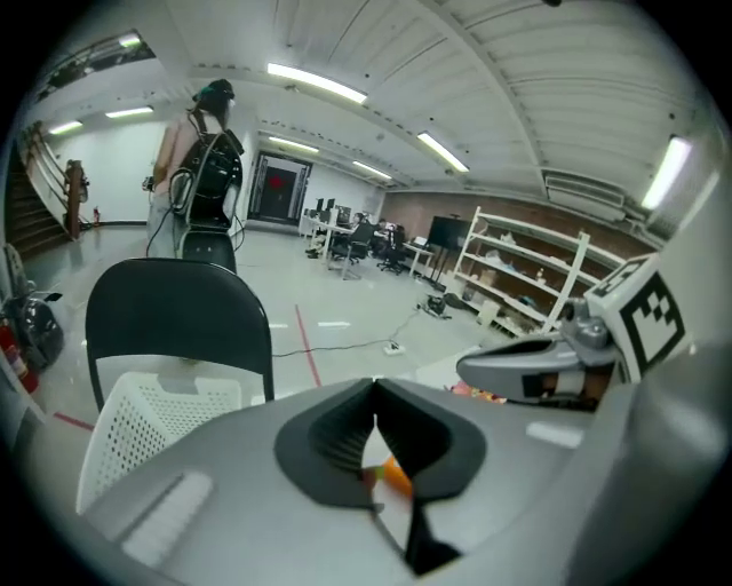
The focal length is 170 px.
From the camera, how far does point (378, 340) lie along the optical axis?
1.513 meters

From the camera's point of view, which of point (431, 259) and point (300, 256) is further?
point (431, 259)

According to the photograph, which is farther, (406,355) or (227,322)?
(406,355)

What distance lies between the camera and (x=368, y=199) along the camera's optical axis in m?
5.488

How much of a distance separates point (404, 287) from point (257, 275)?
248.0 cm

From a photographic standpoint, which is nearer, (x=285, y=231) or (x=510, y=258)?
(x=510, y=258)

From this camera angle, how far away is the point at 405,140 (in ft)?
8.212

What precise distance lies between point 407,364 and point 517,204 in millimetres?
3876

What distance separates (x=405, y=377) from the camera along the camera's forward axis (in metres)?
0.612

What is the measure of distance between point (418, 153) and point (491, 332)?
3.956 m

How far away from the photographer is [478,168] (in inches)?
111.18

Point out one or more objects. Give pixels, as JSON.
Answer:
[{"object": "basket", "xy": [149, 418]}]

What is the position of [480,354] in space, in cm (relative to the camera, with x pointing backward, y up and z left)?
(-14.8, -6.1, -10.6)

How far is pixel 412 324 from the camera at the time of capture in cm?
198.9

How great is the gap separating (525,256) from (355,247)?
3.150 metres

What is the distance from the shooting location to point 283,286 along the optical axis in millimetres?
1939

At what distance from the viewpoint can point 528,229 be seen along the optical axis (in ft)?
7.478

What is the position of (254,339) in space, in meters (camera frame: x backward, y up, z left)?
(-0.272, -0.086, 0.214)
